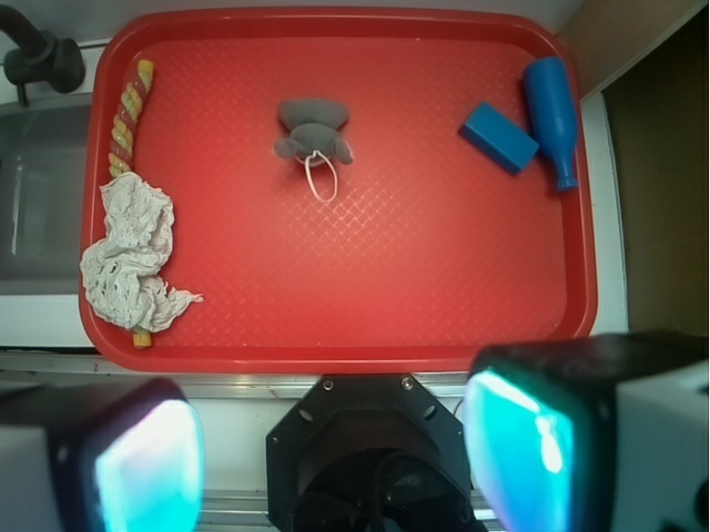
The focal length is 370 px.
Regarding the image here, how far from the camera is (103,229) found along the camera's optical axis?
296mm

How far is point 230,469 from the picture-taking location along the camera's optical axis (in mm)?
303

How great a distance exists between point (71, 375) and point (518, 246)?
16.12 inches

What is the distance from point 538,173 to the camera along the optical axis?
318 millimetres

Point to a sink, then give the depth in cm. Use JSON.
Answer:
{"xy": [39, 190], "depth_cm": 31.8}

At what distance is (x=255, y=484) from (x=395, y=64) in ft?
1.273

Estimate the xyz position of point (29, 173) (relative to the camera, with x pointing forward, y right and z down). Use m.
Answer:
(0.319, -0.289, -0.092)

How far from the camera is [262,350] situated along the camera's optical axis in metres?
0.299

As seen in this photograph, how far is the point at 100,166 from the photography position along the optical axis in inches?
11.63

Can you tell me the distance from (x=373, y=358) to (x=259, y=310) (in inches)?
4.00

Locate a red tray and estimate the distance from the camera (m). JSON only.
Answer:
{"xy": [333, 298], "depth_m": 0.307}

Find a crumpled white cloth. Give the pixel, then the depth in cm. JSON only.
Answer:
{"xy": [128, 259], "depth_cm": 28.4}

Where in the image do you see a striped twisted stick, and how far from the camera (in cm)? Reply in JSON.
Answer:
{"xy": [128, 114], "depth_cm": 30.7}

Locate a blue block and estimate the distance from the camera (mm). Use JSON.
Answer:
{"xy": [499, 137], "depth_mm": 306}

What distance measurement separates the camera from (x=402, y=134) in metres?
0.319

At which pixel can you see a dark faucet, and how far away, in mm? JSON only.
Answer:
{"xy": [39, 55], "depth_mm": 288}

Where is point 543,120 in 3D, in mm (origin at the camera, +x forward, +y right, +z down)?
(300, 175, -129)

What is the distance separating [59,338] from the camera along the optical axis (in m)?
0.309

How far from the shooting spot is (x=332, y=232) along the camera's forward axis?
12.24 inches

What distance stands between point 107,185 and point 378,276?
239mm
